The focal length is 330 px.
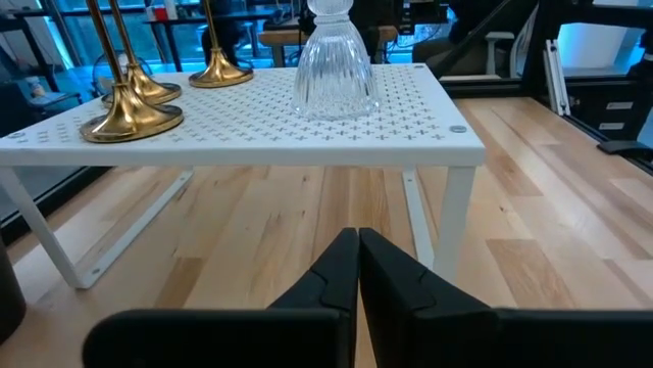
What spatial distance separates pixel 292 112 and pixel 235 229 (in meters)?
0.176

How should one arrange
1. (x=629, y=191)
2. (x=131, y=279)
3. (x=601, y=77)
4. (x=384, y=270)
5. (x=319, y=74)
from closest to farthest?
(x=384, y=270) < (x=319, y=74) < (x=131, y=279) < (x=629, y=191) < (x=601, y=77)

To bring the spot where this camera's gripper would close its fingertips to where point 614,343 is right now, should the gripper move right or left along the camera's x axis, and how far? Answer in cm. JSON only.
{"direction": "right", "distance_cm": 2.1}

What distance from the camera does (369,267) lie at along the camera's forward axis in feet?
0.279

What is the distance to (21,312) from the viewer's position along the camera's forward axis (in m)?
0.280

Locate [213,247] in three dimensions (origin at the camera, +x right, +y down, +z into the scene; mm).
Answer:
(-123, 64, 353)

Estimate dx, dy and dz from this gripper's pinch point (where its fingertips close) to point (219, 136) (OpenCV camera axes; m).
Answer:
(-0.085, -0.054, 0.116)

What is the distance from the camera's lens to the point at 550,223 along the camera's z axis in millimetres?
363

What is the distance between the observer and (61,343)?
10.25 inches

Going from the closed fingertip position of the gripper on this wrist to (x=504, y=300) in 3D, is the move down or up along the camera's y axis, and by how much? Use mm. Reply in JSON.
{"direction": "down", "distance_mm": 78}

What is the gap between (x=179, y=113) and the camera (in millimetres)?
255

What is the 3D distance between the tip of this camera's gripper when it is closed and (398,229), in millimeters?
267

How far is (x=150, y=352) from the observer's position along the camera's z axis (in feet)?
0.118

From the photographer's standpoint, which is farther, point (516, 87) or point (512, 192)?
point (516, 87)

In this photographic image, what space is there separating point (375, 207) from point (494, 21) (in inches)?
21.05

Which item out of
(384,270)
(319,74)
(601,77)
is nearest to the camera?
(384,270)

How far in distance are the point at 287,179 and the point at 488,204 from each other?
264mm

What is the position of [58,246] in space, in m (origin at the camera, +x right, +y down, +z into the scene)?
(-0.233, 0.051, 0.281)

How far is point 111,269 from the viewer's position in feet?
1.080

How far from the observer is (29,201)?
0.256 m

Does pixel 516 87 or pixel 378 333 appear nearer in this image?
pixel 378 333

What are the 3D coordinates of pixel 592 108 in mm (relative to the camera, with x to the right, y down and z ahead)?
(597, -178, 741)

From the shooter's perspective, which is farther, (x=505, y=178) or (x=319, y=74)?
(x=505, y=178)

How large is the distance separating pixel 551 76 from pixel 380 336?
79.4 cm

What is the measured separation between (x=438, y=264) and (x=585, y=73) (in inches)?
30.89

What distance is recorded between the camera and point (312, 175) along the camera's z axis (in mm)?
479

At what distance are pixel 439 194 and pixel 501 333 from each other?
0.403m
